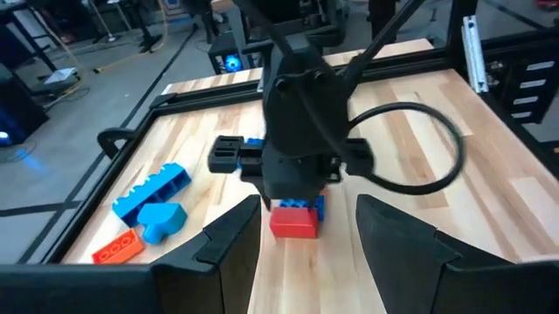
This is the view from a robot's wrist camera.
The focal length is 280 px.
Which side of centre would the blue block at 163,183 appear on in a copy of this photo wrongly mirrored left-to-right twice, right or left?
Left.
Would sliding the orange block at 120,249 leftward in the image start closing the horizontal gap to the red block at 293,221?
No.
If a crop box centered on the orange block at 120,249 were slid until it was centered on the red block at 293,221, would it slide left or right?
Right.
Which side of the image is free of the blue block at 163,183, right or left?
Right.
